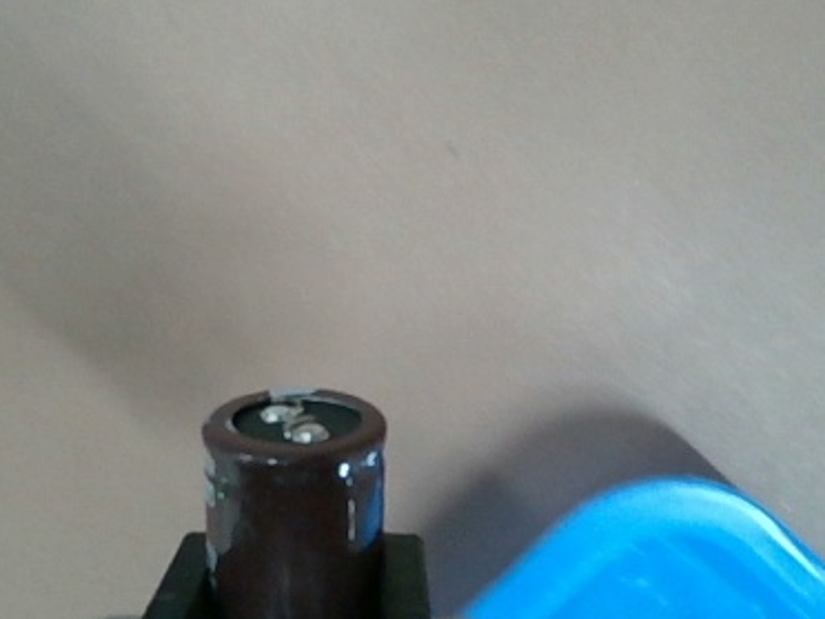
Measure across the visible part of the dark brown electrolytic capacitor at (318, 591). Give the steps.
True size: about 2.7 cm
Edges: (214, 591), (380, 591)
Apparent size = 380 - 214 = 166 px
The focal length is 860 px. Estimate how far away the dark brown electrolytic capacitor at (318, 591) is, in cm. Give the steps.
Distance = focal length * true size / apparent size = 860 * 2.7 / 166 = 14.0 cm
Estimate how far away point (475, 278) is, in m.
0.234
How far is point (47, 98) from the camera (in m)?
0.227
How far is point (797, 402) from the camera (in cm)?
23.9
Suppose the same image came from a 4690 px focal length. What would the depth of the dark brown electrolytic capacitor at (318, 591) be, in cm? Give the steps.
Distance = focal length * true size / apparent size = 4690 * 2.7 / 166 = 76.3 cm
